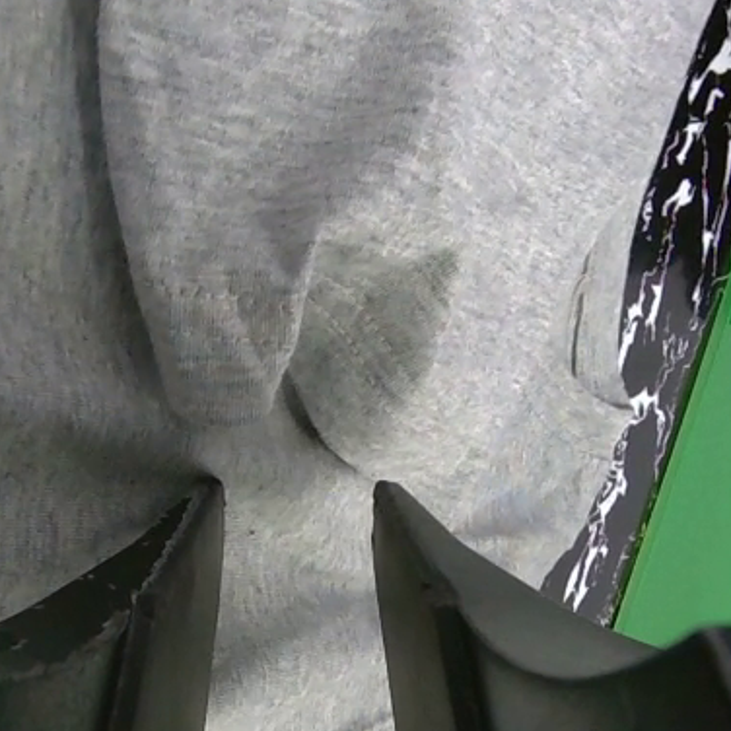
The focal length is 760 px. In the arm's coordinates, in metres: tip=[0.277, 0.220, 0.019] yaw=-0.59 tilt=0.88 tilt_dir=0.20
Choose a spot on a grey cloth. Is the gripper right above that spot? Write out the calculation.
Grey cloth: at (41, 210)
Going straight down, the gripper lands at: (244, 478)
Error right in the image ≈ -0.040 m
Error up in the image ≈ 0.056 m
Image right, in the arm's axes = (cos(yaw), sin(yaw)) = (cos(-0.59), sin(-0.59)) = (0.831, -0.556)
Image up, in the arm's axes = (-sin(yaw), cos(yaw)) = (0.556, 0.831)
Move = error right × image right + error up × image up = -0.040 × (0.831, -0.556) + 0.056 × (0.556, 0.831) = (-0.002, 0.069) m
New position = tip + move = (0.277, 0.220) + (-0.002, 0.069) = (0.275, 0.289) m
Length of the move = √((-0.002)² + 0.069²) = 0.069 m
Lined up (within 0.02 m)? 0.069 ≥ 0.02, so no
